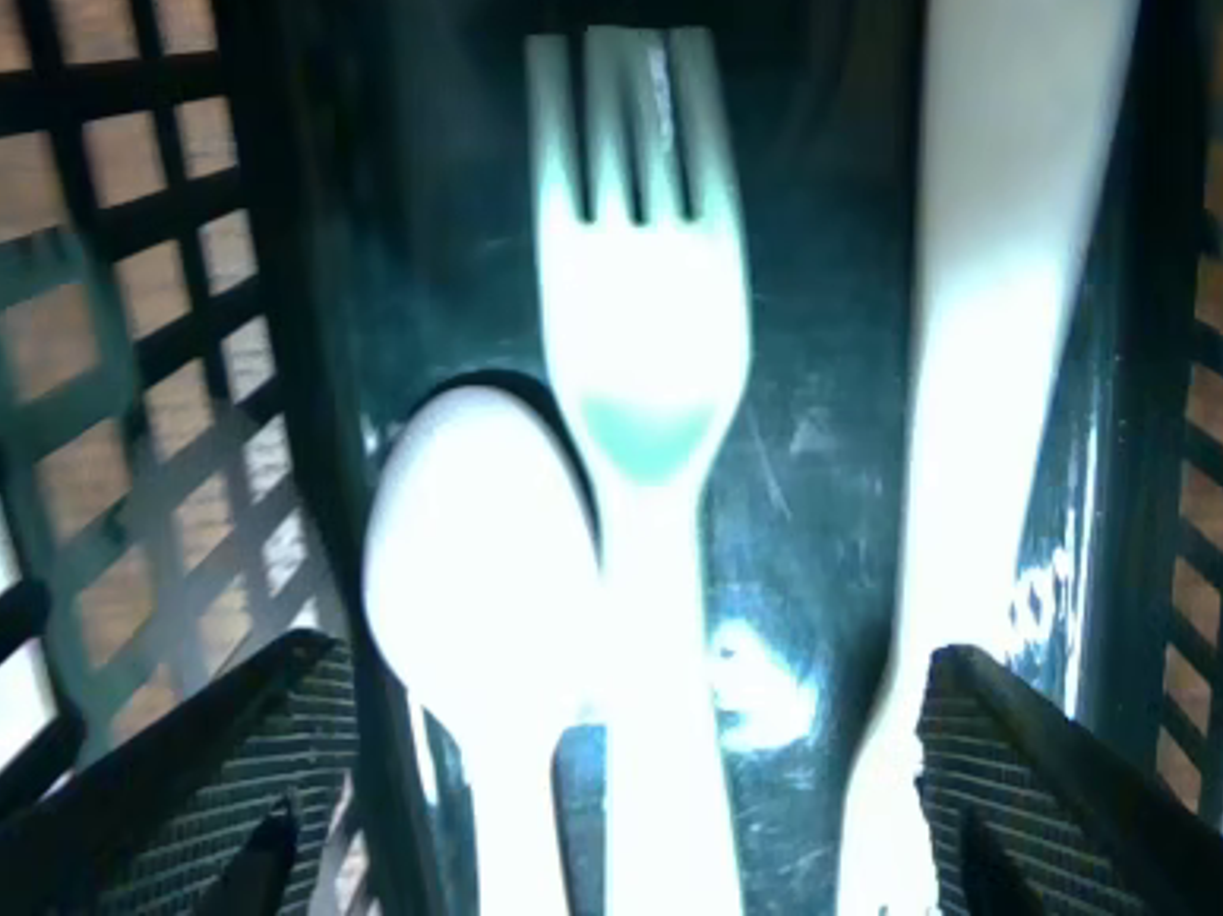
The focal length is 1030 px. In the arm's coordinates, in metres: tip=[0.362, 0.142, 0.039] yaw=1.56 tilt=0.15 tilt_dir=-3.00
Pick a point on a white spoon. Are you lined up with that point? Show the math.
White spoon: at (481, 557)
Spot straight below the gripper: (637, 528)
Offset right in the image ≈ -0.020 m
Offset up in the image ≈ -0.002 m
Image right, in the arm's axes = (cos(yaw), sin(yaw)) = (cos(1.56), sin(1.56)) = (0.011, 1.000)
Image up, in the arm's axes = (-sin(yaw), cos(yaw)) = (-1.000, 0.011)
Move = offset right · image right + offset up · image up = -0.020 · (0.011, 1.000) + (-0.002) · (-1.000, 0.011) = (0.002, -0.020) m
New position = tip + move = (0.362, 0.142) + (0.002, -0.020) = (0.364, 0.122) m
Distance to move = √(0.002² + (-0.020)²) = 0.02010 m
Lined up (within 0.02 m)? 0.02010 ≥ 0.02, so no
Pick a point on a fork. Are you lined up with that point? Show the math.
Fork: at (643, 254)
Spot straight below the gripper: (637, 528)
Offset right in the image ≈ 0.001 m
Offset up in the image ≈ 0.037 m
Image right, in the arm's axes = (cos(yaw), sin(yaw)) = (cos(1.56), sin(1.56)) = (0.011, 1.000)
Image up, in the arm's axes = (-sin(yaw), cos(yaw)) = (-1.000, 0.011)
Move = offset right · image right + offset up · image up = 0.001 · (0.011, 1.000) + 0.037 · (-1.000, 0.011) = (-0.037, 0.001) m
New position = tip + move = (0.362, 0.142) + (-0.037, 0.001) = (0.325, 0.143) m
Distance to move = √((-0.037)² + 0.001²) = 0.037 m
Lined up (within 0.02 m)? 0.037 ≥ 0.02, so no
